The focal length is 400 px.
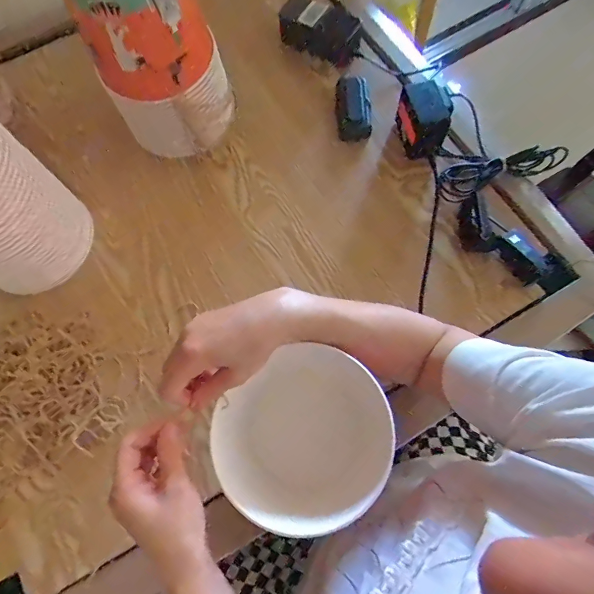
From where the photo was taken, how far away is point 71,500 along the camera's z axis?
47.1cm

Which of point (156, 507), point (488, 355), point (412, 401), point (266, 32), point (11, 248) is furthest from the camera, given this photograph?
point (266, 32)

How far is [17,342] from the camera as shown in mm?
515

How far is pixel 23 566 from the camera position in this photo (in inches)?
17.83

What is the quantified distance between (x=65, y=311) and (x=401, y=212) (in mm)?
488

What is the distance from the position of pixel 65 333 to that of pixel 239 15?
2.366 ft

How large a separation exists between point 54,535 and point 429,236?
59.7 cm

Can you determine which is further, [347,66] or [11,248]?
[347,66]

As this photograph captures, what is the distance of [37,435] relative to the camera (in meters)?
0.48

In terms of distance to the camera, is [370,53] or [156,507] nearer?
[156,507]

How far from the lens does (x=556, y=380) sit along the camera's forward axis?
11.77 inches

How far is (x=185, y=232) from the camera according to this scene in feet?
1.92

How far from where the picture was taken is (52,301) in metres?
0.55

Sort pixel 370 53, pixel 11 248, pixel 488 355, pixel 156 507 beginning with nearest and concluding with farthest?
1. pixel 156 507
2. pixel 488 355
3. pixel 11 248
4. pixel 370 53

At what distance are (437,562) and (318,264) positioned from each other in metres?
0.36

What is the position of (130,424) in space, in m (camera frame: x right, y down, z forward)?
(-0.207, 0.159, 0.496)

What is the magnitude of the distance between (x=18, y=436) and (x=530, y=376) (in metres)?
0.55

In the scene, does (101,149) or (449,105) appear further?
(101,149)

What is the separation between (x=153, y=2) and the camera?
419 mm

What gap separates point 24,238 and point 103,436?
0.28 meters

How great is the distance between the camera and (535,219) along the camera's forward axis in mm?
580

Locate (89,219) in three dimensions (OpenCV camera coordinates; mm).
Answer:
(-303, -113, 580)

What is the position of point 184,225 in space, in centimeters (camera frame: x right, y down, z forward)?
(-16.5, -10.6, 58.6)
